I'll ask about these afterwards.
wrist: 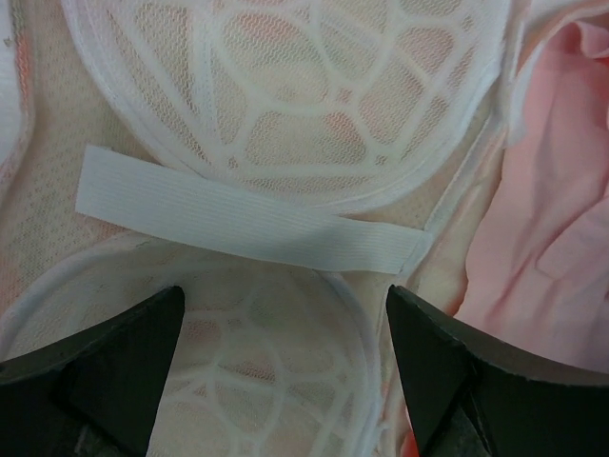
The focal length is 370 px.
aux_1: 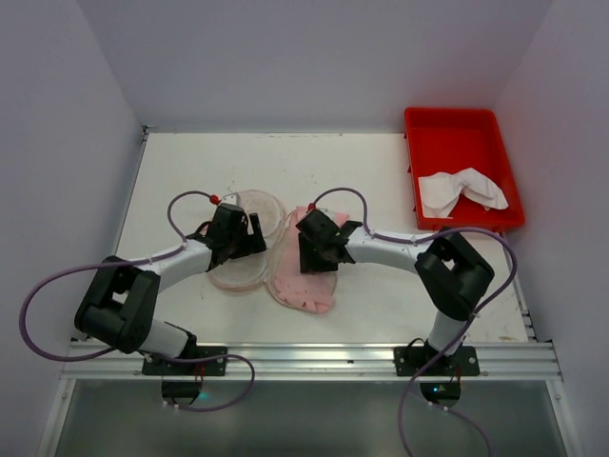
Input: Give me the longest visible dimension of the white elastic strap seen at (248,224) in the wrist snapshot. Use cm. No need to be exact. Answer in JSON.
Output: {"estimate_cm": 15}
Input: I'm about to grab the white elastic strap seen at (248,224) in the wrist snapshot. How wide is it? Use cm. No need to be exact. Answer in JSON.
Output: {"estimate_cm": 3}
